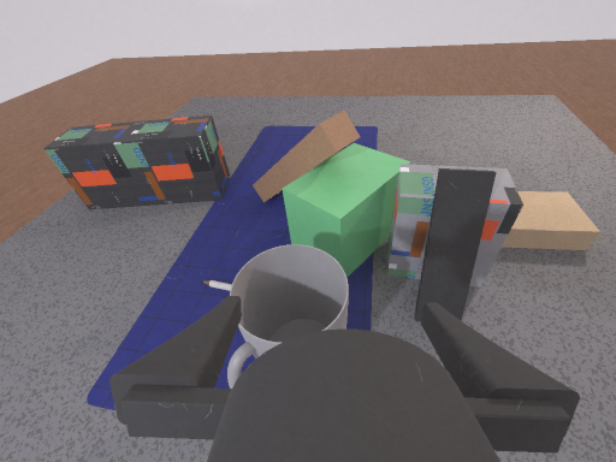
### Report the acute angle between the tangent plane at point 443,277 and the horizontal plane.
approximately 67°

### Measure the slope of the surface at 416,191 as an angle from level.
approximately 2°

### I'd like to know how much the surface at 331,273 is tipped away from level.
approximately 89°

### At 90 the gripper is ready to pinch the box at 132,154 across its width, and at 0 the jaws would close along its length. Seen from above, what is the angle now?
approximately 2°

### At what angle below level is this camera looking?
approximately 43°

